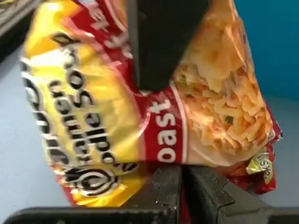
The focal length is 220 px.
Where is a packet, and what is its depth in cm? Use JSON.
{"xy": [146, 115], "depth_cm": 8.1}
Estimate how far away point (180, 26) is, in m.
0.067
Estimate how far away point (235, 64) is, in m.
0.084
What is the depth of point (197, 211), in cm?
7.8
